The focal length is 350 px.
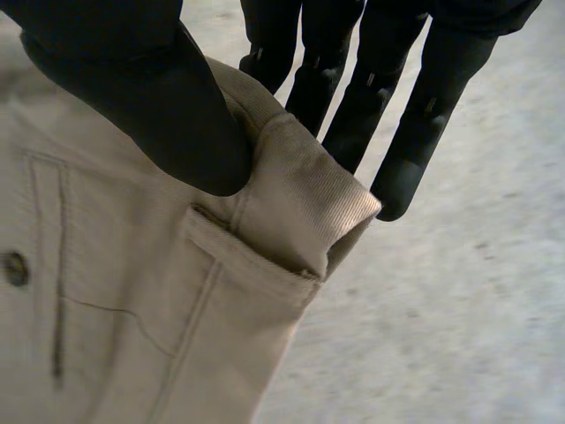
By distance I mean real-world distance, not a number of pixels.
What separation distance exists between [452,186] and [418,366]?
31.8 centimetres

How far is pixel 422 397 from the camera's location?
508 mm

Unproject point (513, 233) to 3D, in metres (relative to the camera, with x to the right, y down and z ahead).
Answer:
(0.418, 0.044, 0.616)

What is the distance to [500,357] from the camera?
0.542m

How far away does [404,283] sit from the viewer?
1.839 feet

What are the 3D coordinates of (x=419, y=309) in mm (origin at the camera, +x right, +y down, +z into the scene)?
(223, 159, 549)

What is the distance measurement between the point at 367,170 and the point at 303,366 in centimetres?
34.3

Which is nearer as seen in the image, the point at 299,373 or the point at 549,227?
the point at 299,373

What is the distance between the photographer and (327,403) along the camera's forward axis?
488mm

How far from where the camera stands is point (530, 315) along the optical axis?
0.570m

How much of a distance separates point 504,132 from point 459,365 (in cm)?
45.9

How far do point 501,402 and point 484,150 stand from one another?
437 mm

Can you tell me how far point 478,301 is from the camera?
0.567 metres

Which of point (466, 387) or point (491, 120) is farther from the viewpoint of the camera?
point (491, 120)

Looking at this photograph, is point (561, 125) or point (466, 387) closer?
point (466, 387)

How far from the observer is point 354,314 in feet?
1.752

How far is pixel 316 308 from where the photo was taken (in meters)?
0.530

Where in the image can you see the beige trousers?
(133, 292)
